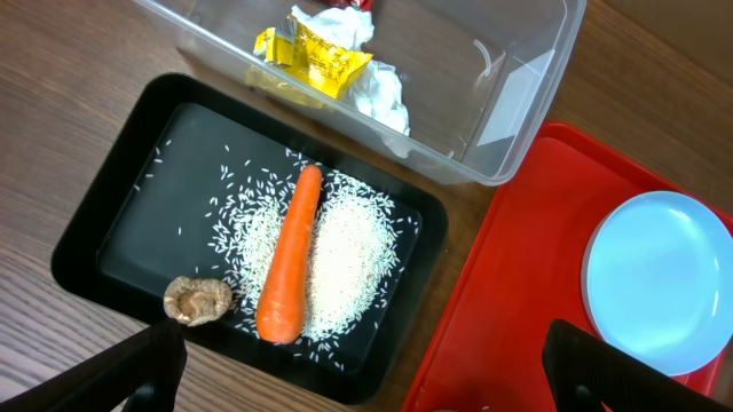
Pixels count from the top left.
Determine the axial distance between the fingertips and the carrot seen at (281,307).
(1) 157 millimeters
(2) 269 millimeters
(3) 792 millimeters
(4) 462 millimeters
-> 1
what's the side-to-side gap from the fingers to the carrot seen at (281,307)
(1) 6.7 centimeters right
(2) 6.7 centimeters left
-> 2
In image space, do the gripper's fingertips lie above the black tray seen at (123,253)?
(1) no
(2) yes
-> 1
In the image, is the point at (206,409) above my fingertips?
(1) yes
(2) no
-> 2
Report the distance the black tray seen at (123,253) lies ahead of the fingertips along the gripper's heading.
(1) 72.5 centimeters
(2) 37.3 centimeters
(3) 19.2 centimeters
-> 3
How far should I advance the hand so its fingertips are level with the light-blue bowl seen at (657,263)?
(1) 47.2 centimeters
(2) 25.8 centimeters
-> 2
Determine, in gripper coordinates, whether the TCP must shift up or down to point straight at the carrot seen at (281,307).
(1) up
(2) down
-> 2
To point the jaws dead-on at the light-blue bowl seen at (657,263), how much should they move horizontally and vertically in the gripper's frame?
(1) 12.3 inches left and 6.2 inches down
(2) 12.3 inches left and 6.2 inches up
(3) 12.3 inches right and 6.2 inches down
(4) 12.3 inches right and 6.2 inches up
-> 3
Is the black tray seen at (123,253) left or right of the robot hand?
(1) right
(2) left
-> 2
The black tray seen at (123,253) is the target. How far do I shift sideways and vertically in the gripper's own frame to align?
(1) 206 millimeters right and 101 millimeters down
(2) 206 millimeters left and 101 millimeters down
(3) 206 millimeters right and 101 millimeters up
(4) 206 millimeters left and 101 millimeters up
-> 2
